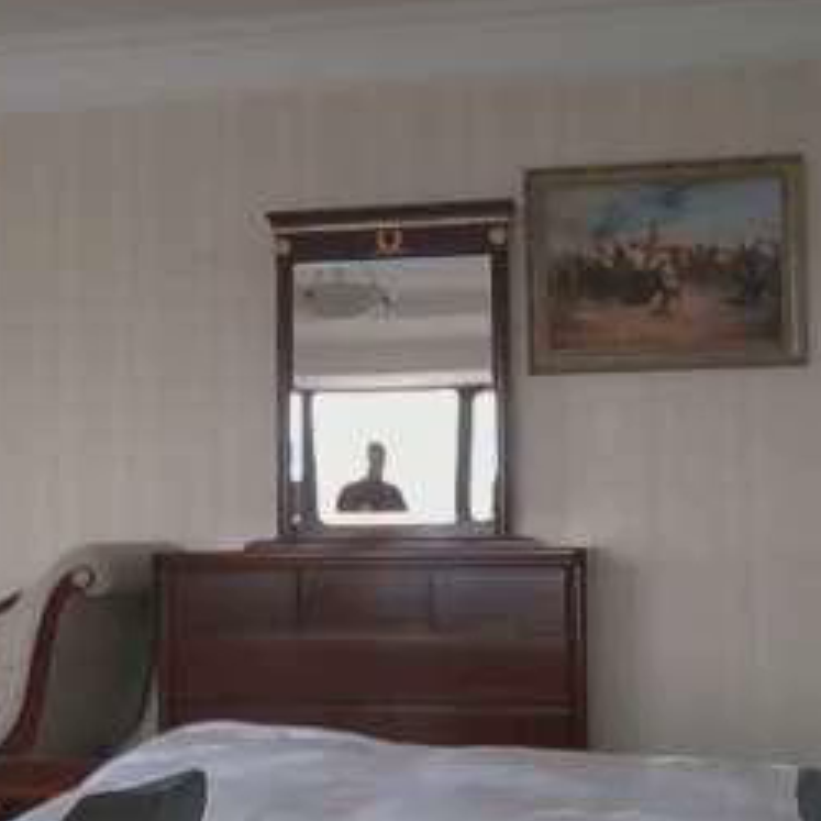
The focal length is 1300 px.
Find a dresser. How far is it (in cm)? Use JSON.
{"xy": [433, 644], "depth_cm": 339.6}
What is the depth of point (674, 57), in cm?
379.7
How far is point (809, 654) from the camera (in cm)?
370.3
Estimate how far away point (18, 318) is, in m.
4.112
